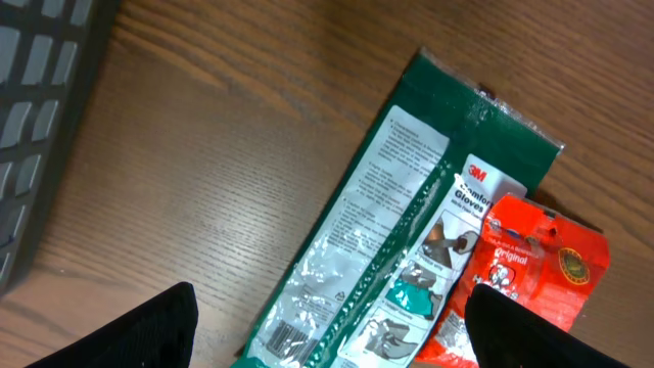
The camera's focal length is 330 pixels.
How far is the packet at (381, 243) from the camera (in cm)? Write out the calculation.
Real size ≈ 11.8 cm
Edge pixels: (326, 207), (448, 288)
Size in pixels = sqrt((448 - 326)^2 + (288 - 207)^2) = 146 px
Distance from the camera = focal length * real size / size in pixels = 330 * 11.8 / 146 = 26.7 cm
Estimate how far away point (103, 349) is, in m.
0.060
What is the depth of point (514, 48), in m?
0.246
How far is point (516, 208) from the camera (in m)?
0.252
